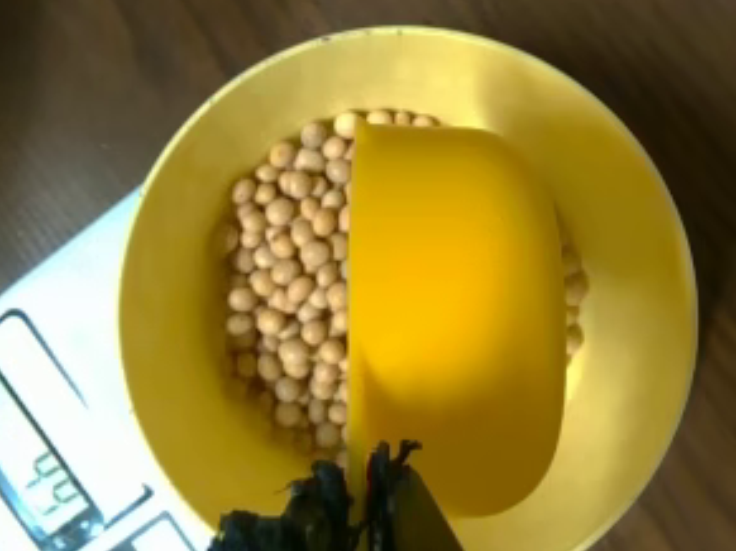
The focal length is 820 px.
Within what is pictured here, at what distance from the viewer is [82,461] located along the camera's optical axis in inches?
9.29

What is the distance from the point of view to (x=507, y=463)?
4.67 inches

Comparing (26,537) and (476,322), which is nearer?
(476,322)

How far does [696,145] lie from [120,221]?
6.73 inches

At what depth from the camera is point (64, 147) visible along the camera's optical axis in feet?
0.833

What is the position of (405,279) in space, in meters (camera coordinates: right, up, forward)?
(0.005, 0.000, 0.115)

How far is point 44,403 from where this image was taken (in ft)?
0.774

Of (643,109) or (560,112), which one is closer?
(560,112)

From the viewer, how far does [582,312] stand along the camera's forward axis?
8.08 inches

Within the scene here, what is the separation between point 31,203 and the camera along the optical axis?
25.5cm

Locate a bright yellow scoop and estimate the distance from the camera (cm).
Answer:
[456, 309], 11.5 cm

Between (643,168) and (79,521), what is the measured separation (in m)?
0.183

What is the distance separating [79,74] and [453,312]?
185 mm

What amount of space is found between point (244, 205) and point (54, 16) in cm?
11.2

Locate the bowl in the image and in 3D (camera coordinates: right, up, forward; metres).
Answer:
[620, 375], at (0.056, -0.022, 0.186)

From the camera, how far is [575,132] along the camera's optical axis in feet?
0.563

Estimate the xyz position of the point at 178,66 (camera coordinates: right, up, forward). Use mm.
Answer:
(-59, 65, 252)

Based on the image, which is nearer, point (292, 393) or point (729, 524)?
point (292, 393)

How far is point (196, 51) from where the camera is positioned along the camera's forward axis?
251mm
